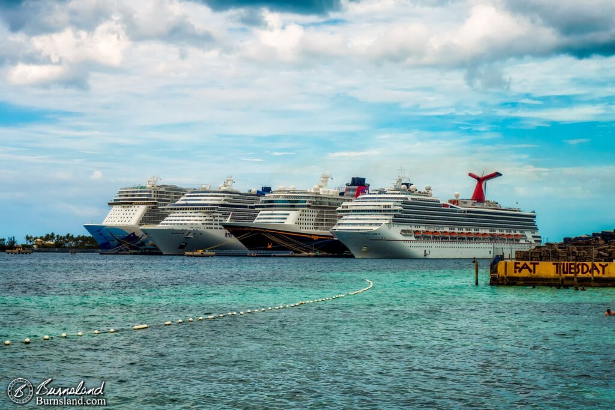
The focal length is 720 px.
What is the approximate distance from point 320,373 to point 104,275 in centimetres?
5649

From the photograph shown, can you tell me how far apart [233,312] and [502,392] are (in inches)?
787

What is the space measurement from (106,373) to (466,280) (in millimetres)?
48798

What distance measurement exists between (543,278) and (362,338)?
29876 millimetres

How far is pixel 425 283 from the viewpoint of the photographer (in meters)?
61.3

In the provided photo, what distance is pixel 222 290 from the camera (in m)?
53.0

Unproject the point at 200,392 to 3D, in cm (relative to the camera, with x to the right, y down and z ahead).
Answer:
(-284, 500, 1933)

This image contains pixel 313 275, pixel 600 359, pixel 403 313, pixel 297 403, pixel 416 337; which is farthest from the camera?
pixel 313 275

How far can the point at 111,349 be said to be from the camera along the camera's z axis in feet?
86.1

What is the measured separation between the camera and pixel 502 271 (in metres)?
55.4

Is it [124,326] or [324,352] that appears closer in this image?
[324,352]

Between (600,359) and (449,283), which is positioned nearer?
(600,359)

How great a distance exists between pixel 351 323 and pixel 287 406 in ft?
51.2

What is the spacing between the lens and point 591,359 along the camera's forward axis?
2380 centimetres

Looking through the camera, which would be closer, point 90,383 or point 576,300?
point 90,383

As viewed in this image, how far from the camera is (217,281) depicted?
6378 cm

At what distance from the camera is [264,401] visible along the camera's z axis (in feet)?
60.6

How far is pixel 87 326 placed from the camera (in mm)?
32156

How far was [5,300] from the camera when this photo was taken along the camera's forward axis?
1767 inches

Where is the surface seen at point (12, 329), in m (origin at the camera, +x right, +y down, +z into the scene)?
(-12.62, 5.34, 30.97)

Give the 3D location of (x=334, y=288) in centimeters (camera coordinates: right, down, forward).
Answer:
(208, 636, 5522)

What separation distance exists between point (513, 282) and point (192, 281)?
2682 cm

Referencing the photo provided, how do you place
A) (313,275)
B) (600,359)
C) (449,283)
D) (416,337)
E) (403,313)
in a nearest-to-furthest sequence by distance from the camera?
1. (600,359)
2. (416,337)
3. (403,313)
4. (449,283)
5. (313,275)
